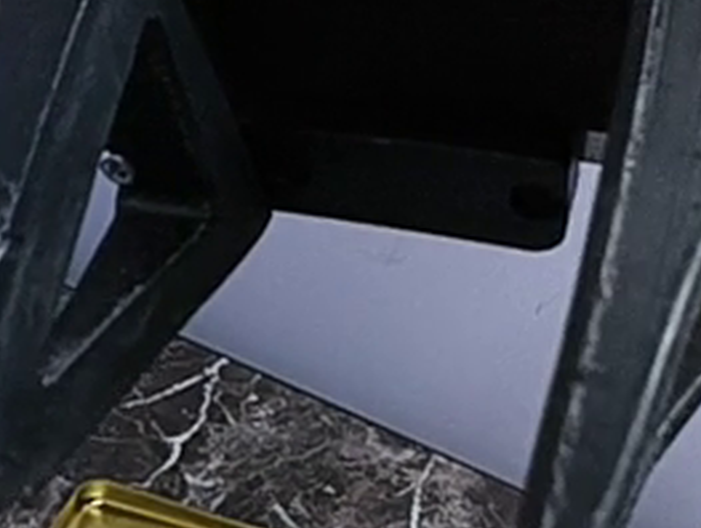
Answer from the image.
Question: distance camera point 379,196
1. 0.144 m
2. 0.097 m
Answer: 1. 0.144 m

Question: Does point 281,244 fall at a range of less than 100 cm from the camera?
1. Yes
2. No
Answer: 1. Yes

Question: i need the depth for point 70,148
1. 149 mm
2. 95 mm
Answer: 2. 95 mm

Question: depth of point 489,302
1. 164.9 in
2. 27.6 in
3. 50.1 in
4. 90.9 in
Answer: 2. 27.6 in

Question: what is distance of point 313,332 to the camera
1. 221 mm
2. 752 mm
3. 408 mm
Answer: 2. 752 mm

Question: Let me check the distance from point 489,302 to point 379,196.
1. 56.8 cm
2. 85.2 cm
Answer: 1. 56.8 cm

